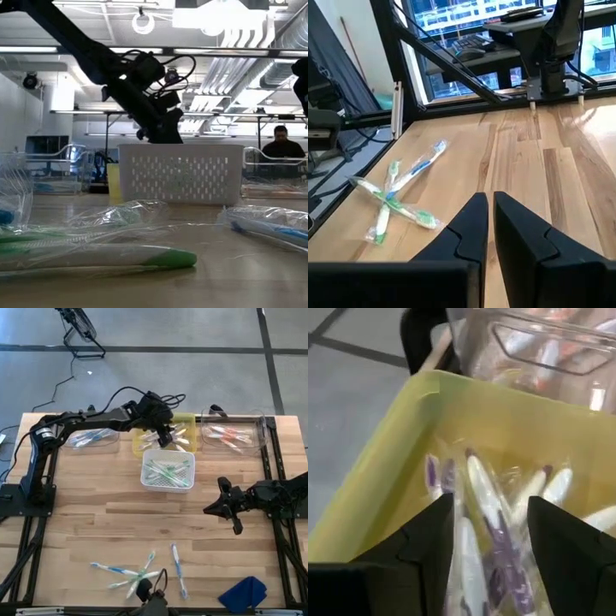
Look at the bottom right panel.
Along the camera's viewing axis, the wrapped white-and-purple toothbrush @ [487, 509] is 173 millimetres out.
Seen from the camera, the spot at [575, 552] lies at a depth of 68 millimetres.
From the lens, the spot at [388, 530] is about 202 millimetres away.
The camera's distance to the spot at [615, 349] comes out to 277 millimetres.
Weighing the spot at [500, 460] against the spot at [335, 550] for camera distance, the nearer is the spot at [335, 550].
